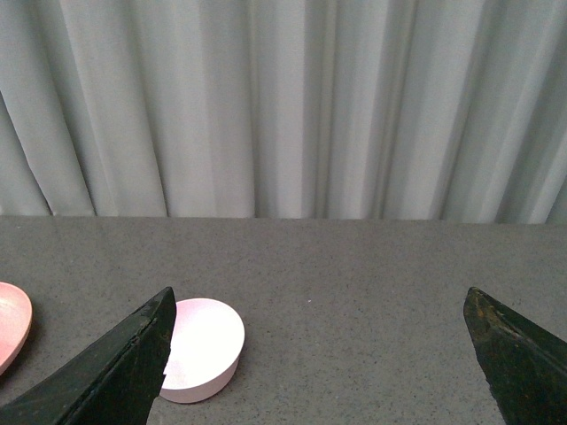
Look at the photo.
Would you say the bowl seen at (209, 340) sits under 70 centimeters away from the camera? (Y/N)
Y
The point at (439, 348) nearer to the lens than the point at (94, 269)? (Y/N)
Y
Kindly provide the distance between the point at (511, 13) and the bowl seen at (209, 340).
66.0 centimeters
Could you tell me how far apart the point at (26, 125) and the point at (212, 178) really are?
32.0 centimeters
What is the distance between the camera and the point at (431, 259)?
58.9 centimeters
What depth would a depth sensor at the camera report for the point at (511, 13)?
54.6 centimeters
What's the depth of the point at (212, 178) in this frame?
66.8 centimeters
